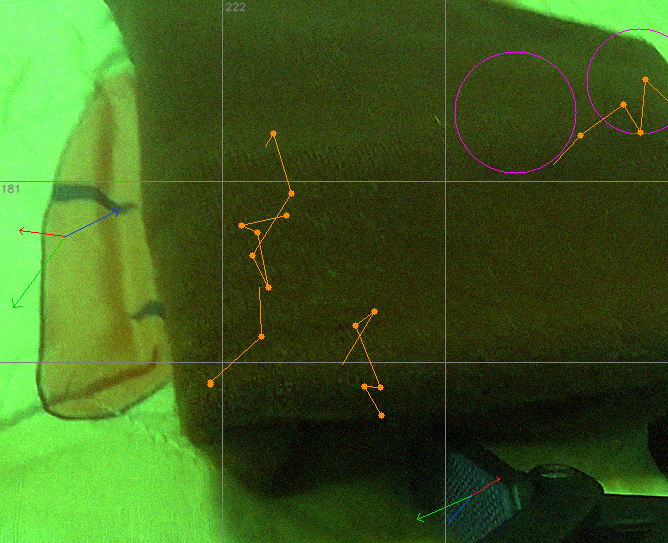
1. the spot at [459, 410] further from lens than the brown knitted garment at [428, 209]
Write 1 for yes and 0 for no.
0
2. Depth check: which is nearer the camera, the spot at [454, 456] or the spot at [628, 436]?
spot at [454, 456]
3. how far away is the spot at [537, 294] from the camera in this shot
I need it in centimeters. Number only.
13.7
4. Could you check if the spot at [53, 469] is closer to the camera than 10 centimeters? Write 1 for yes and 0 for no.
0
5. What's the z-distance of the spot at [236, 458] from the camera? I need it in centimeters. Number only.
12.0
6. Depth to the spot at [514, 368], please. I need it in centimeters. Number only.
12.3
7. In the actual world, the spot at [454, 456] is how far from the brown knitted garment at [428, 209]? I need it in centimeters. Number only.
5.7
